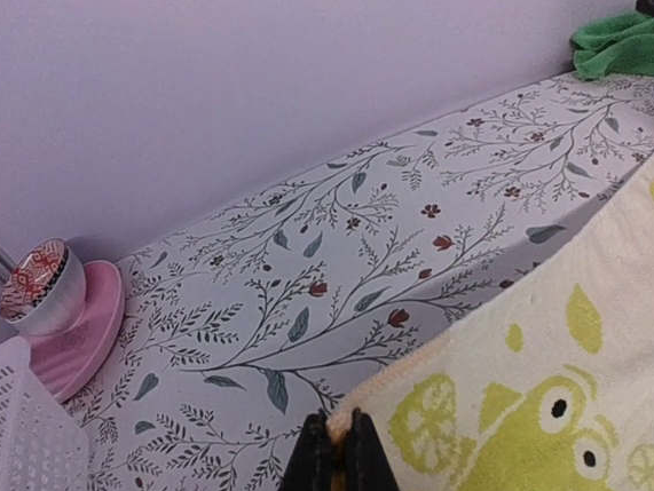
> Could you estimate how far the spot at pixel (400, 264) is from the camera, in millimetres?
It's roughly 300 millimetres from the lens.
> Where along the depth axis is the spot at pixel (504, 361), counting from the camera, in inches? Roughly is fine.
Estimated at 8 inches.
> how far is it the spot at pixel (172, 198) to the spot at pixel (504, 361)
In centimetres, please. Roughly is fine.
Somewhere around 40 centimetres.
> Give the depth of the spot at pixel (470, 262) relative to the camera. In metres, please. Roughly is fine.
Somewhere near 0.28 metres.
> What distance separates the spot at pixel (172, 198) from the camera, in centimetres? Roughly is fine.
45 centimetres from the camera.
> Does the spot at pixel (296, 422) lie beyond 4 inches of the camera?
Yes
